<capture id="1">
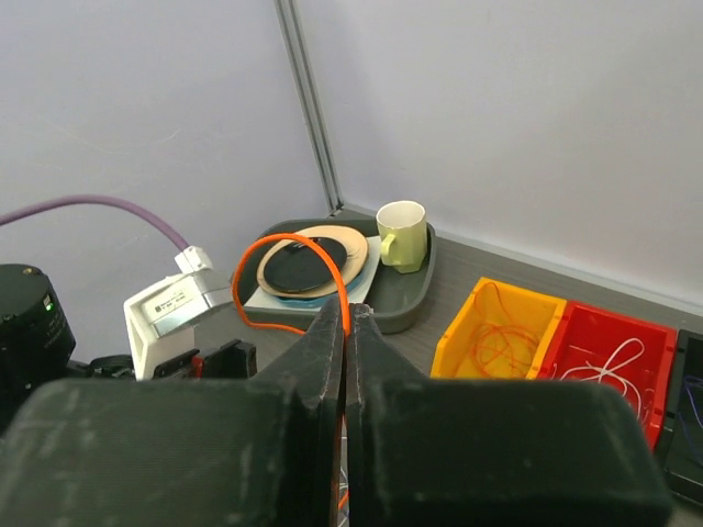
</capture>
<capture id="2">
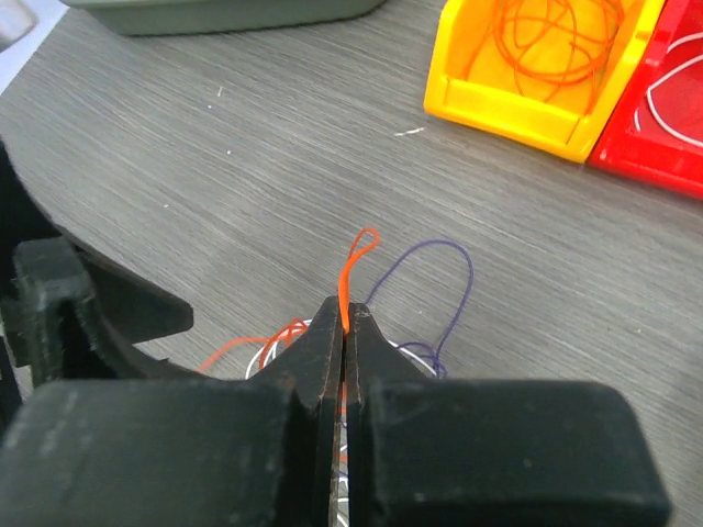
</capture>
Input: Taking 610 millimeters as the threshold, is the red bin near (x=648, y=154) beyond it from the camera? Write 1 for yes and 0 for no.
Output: 0
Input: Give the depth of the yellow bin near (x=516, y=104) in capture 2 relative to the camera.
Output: Close to 286 millimeters.
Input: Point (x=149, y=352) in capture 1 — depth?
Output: It's about 240 millimeters away.
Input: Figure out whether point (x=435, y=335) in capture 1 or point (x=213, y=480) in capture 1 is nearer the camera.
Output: That's point (x=213, y=480) in capture 1.
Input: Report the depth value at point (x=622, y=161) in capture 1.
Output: That's 583 millimeters.
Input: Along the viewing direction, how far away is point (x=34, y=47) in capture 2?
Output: Somewhere near 474 millimeters.
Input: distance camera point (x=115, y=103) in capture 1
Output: Approximately 639 millimeters.
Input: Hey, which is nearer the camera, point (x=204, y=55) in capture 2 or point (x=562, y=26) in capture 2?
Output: Point (x=562, y=26) in capture 2 is closer to the camera.
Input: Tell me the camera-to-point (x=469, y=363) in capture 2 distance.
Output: Somewhere near 292 millimeters.
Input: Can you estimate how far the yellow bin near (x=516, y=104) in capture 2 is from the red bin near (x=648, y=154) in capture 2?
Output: It comes to 86 millimeters.
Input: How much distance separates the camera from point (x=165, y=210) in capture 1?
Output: Approximately 747 millimeters.
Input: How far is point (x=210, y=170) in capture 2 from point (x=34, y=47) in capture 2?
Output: The distance is about 294 millimeters.
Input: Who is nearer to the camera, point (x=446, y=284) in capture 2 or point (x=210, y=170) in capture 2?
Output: Point (x=446, y=284) in capture 2 is nearer the lens.
